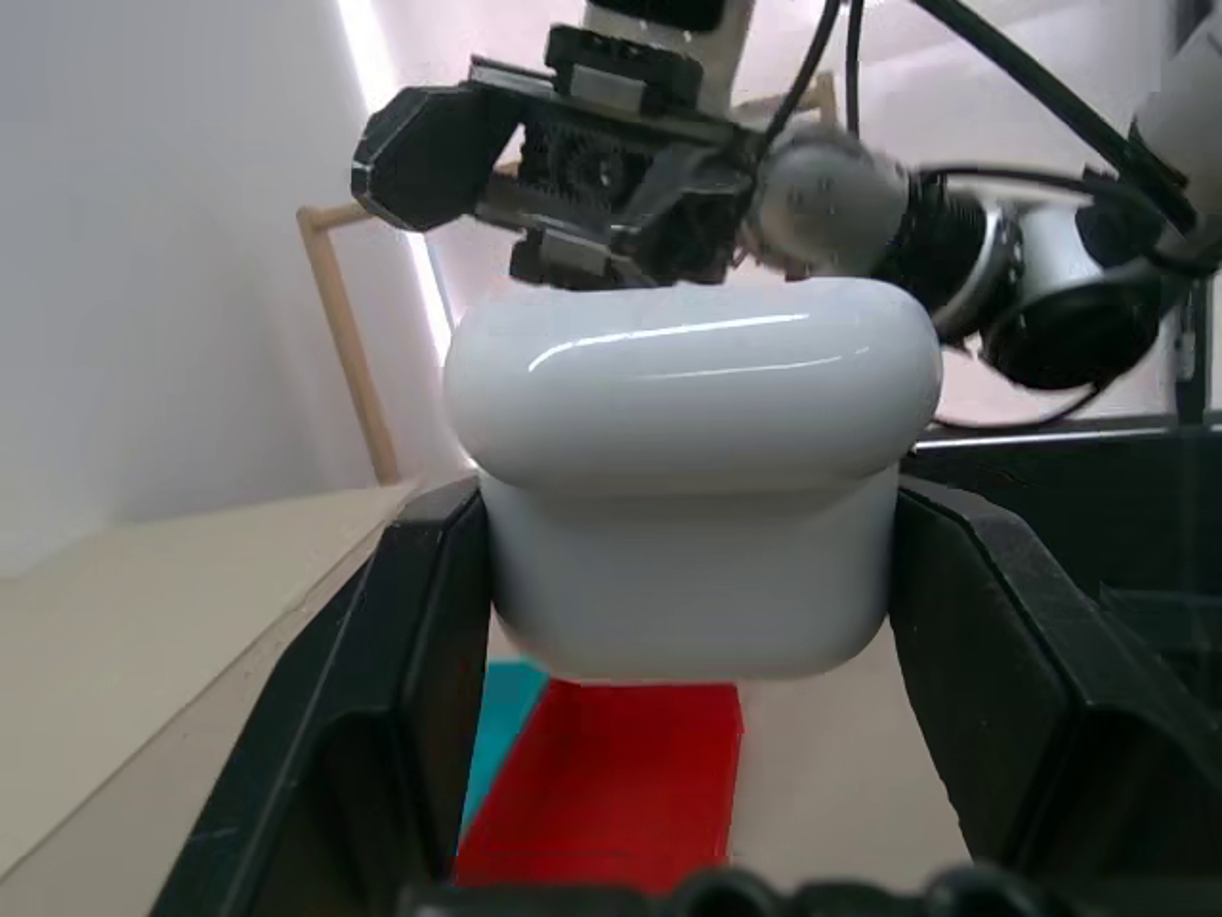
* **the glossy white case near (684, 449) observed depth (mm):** 76
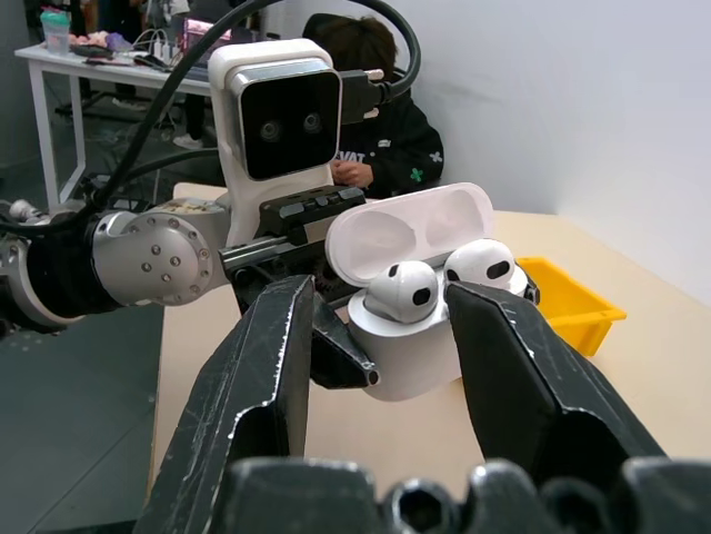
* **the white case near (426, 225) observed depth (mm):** 129
